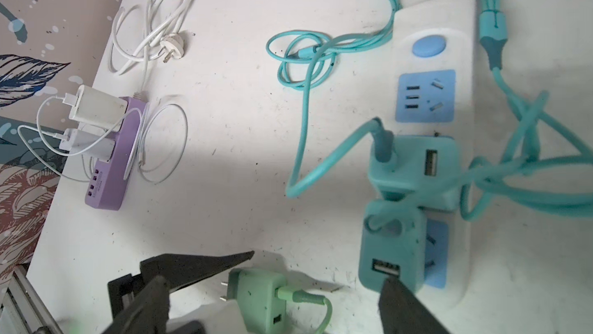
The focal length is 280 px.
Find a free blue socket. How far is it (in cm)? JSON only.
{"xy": [425, 94], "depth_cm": 18.3}
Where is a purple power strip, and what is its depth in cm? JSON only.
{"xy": [105, 180], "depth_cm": 39.4}
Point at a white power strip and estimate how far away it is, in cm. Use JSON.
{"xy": [433, 17], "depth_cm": 19.2}
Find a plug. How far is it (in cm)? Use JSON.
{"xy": [263, 300], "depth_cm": 21.2}
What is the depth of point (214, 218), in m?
0.299
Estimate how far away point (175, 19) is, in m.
0.447
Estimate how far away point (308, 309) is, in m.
0.217
